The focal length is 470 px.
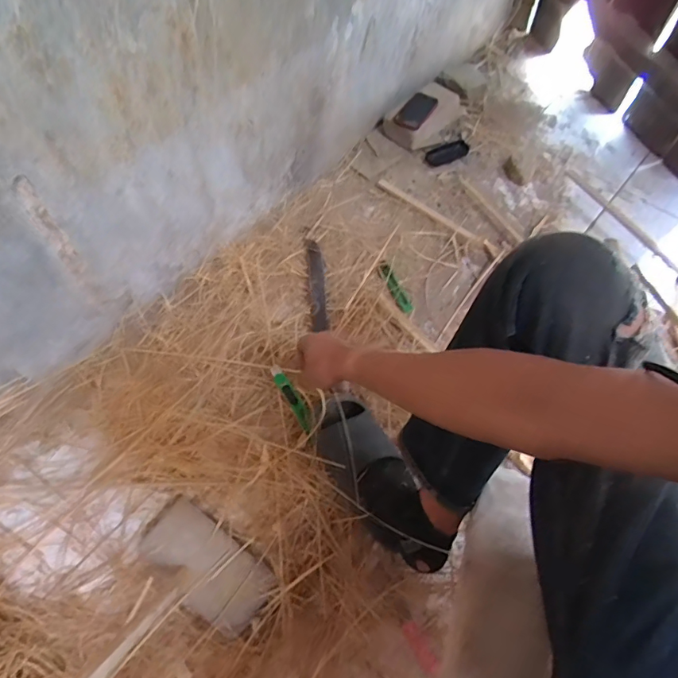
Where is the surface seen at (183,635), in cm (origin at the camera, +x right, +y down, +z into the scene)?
(-23.8, 45.2, 71.3)

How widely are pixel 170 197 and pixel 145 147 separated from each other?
11.7 cm

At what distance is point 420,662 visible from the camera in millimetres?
699

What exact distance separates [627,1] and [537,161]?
39.6cm

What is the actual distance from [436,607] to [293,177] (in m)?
0.941

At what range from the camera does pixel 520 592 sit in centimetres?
56.1

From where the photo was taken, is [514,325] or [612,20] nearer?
[514,325]

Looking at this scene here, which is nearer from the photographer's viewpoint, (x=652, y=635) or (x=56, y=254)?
(x=652, y=635)

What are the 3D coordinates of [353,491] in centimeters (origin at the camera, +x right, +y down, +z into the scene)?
(2.3, 25.0, 77.0)

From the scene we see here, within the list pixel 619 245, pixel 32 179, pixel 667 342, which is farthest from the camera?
pixel 619 245

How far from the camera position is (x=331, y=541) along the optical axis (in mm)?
746

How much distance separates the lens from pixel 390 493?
756 mm

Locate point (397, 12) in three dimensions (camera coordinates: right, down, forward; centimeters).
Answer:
(13.9, -77.6, 113.5)

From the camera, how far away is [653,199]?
116.2cm

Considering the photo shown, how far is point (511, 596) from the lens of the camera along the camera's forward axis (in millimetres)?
558

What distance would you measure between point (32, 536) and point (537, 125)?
1.493 metres

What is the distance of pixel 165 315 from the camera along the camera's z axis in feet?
3.089

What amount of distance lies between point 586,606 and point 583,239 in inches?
14.19

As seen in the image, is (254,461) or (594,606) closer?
(594,606)

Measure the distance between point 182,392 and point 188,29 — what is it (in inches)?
23.66

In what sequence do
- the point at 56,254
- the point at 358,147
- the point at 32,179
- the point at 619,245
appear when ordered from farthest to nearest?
the point at 358,147, the point at 619,245, the point at 56,254, the point at 32,179

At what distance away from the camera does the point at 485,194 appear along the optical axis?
1.169m

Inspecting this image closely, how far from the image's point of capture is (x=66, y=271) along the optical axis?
2.602ft
